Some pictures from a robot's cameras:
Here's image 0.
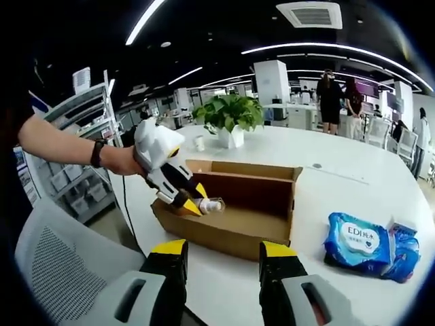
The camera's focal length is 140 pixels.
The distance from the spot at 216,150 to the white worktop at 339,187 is 0.62 m.
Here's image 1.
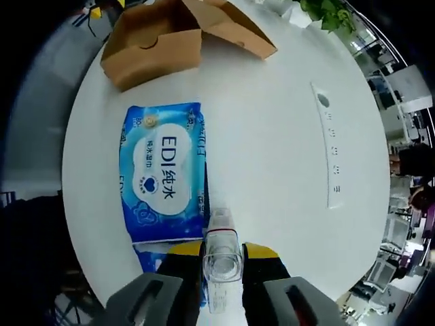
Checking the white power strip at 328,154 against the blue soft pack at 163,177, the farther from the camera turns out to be the white power strip.
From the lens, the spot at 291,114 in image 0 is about 2.76 m away.
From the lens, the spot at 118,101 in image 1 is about 0.18 m away.
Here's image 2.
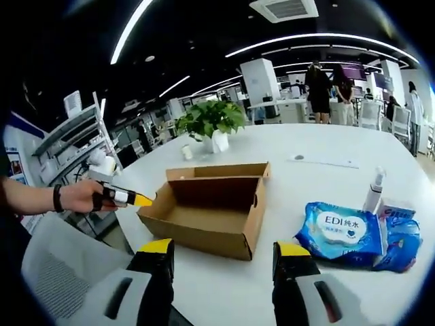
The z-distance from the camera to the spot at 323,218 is 0.22 m.
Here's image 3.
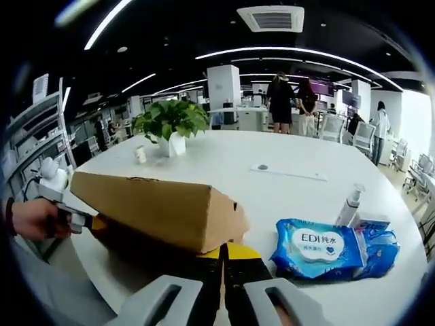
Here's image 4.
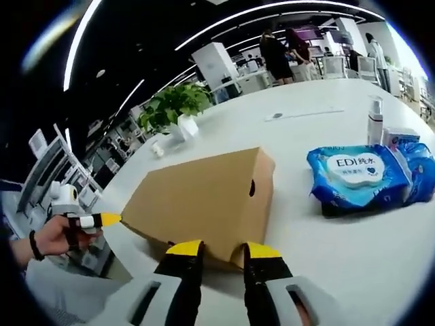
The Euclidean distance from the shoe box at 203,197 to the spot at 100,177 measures 2.62 m.
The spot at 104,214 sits 0.21 m from the camera.
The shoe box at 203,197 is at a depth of 0.16 m.
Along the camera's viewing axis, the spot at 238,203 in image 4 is 0.14 m out.
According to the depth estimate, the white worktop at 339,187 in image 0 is 0.35 m from the camera.
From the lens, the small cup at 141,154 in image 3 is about 0.67 m away.
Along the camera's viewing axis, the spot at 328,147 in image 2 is 0.51 m out.
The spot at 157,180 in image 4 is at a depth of 0.25 m.
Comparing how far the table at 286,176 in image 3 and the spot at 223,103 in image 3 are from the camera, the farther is the spot at 223,103 in image 3.
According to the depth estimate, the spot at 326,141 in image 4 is 0.26 m from the camera.
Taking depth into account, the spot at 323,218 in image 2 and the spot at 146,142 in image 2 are 5.52 m apart.
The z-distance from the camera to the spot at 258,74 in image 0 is 4.50 m.
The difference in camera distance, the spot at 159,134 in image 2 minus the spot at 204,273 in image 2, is 4.73 m.
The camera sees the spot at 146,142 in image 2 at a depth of 4.66 m.
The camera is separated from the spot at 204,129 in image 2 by 0.63 m.
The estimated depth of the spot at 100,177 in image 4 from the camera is 1.79 m.
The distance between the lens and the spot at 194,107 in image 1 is 0.16 m.
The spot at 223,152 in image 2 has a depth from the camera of 0.78 m.
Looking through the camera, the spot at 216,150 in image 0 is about 0.78 m away.
